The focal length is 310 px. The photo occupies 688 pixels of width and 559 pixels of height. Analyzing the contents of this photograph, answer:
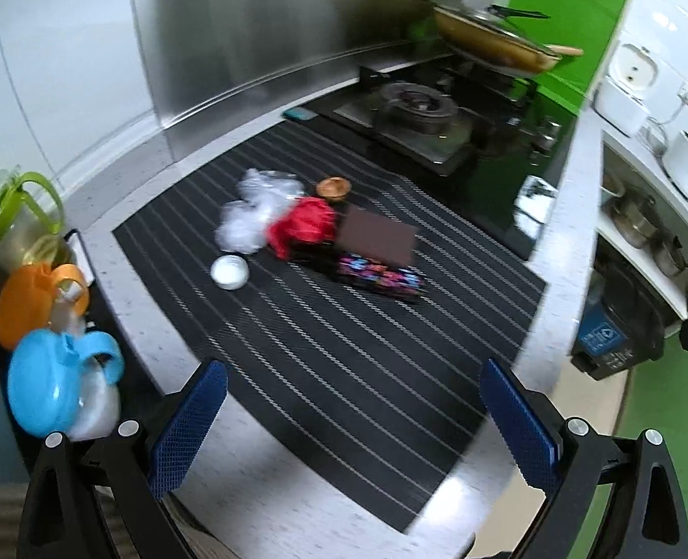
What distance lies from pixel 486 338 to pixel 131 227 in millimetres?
412

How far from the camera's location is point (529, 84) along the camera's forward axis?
0.567 m

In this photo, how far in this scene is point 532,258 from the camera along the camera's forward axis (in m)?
0.327

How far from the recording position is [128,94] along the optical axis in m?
0.258

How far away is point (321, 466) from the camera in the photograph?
0.206 m

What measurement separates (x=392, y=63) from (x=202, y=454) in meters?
0.785

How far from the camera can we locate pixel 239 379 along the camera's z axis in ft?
0.780

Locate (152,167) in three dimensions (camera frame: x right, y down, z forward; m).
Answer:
(-0.263, -0.151, 0.348)

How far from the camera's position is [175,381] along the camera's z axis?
0.755ft

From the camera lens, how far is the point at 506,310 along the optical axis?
0.288 meters

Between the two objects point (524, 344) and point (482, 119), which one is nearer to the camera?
point (524, 344)

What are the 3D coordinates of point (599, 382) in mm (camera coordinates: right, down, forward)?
(1161, 476, 1014)

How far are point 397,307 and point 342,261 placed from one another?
65 mm

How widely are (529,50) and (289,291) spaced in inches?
25.48

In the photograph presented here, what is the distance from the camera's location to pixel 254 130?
1.379 ft

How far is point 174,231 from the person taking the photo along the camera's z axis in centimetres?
31.1

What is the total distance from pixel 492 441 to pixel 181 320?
29.7cm

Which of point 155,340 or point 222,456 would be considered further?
point 155,340

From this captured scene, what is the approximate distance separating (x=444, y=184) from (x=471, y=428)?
0.943 ft

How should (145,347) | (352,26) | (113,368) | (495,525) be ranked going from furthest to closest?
(495,525), (352,26), (145,347), (113,368)

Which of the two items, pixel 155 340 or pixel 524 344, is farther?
pixel 524 344

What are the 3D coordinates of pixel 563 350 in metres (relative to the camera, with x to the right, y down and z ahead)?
(0.234, 0.077, 0.268)

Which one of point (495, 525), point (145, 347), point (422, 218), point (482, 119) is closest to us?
point (145, 347)
